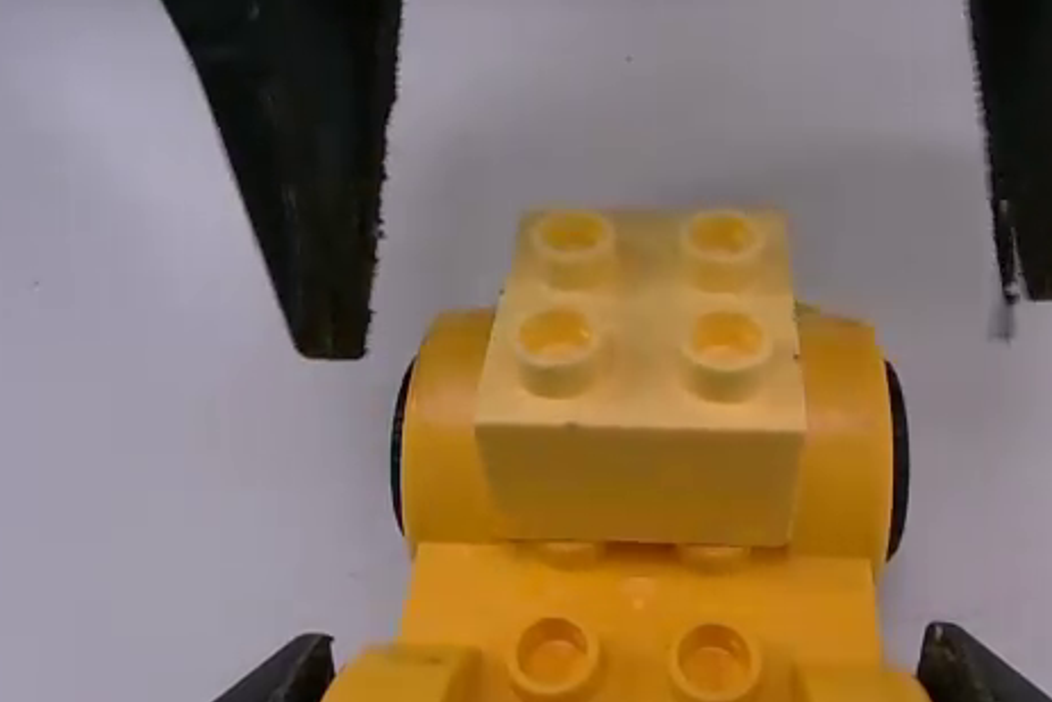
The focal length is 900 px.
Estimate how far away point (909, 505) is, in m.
0.126
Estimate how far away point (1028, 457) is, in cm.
13.0
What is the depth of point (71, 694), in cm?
11.3
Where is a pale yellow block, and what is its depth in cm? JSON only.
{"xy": [646, 446], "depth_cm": 8.6}
